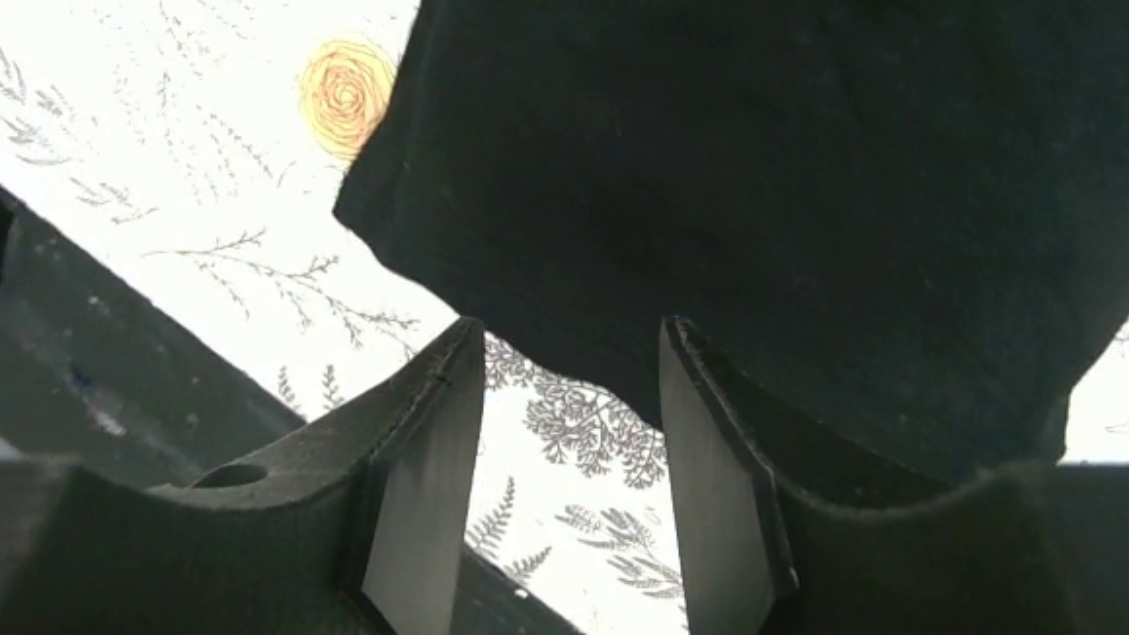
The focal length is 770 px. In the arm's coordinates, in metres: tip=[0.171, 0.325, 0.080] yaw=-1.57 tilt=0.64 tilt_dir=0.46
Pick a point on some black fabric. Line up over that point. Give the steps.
Black fabric: at (804, 59)
Where the gripper would land: (640, 250)
Offset right in the image ≈ 0.037 m
Offset up in the image ≈ 0.050 m
Image right, in the arm's axes = (cos(yaw), sin(yaw)) = (cos(-1.57), sin(-1.57)) = (0.001, -1.000)
Image up, in the arm's axes = (-sin(yaw), cos(yaw)) = (1.000, 0.001)
Move = offset right × image right + offset up × image up = 0.037 × (0.001, -1.000) + 0.050 × (1.000, 0.001) = (0.050, -0.037) m
Target = tip + move = (0.171, 0.325) + (0.050, -0.037) = (0.221, 0.288) m
Distance to move = √(0.050² + (-0.037)²) = 0.062 m
Already lined up (within 0.02 m)? 0.062 ≥ 0.02, so no
